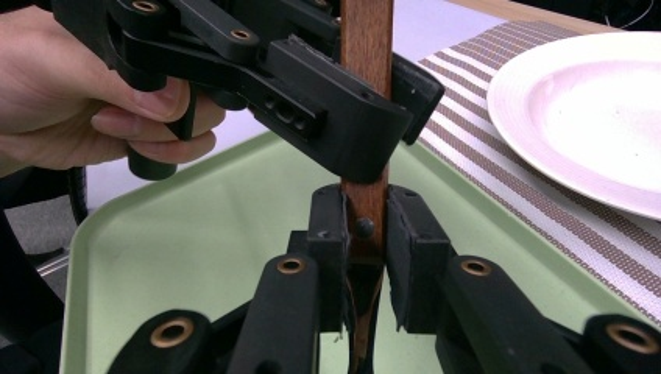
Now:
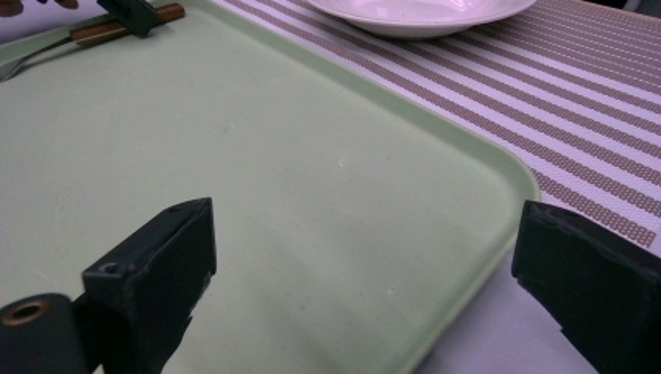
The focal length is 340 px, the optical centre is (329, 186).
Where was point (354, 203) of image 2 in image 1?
out of view
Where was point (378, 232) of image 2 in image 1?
out of view
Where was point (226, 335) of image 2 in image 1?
out of view
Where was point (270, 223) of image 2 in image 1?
out of view
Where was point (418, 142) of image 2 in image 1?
out of view
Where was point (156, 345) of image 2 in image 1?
on the gripper
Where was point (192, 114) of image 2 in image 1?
hidden
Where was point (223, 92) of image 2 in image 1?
hidden
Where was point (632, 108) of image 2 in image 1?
out of view
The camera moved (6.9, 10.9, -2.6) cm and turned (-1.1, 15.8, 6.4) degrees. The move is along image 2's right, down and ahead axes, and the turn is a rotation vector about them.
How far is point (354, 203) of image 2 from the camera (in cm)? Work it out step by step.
Same point in image 1: out of view, so can't triangulate
Depth by eye ≈ 17.1 cm
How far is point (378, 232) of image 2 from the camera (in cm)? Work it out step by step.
Same point in image 1: out of view, so can't triangulate
Depth by eye ≈ 16.0 cm
